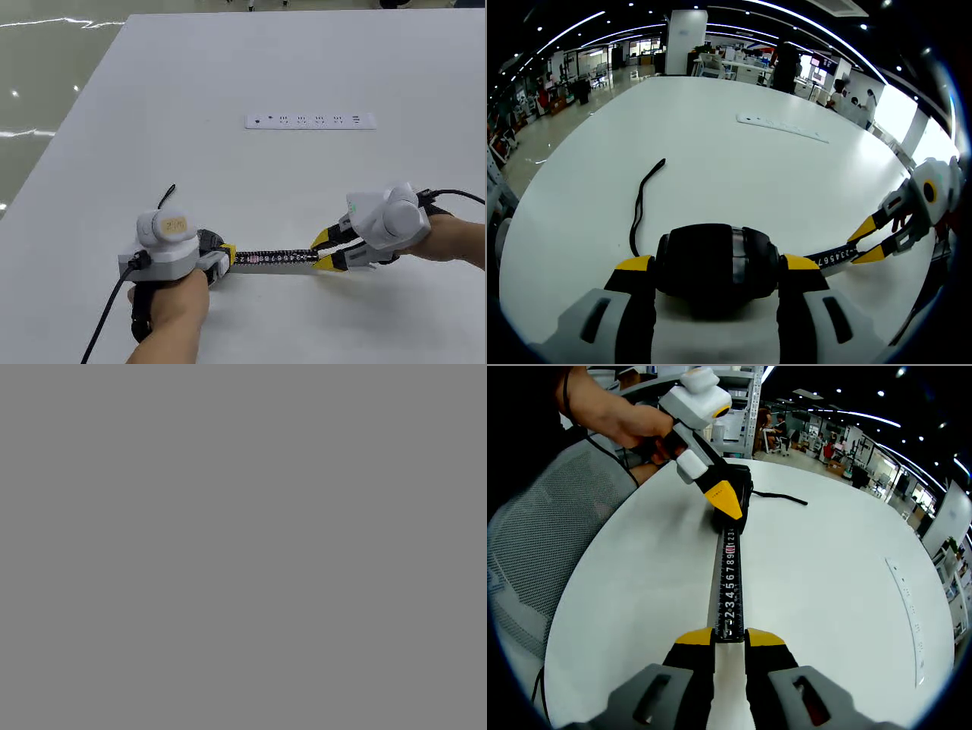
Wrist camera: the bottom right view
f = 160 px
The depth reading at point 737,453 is 90.8 cm.
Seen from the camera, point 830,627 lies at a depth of 13.8 cm.
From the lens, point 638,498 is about 28.3 cm away.
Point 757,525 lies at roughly 24.1 cm from the camera.
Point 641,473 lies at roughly 86.0 cm from the camera.
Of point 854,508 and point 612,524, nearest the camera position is point 612,524.
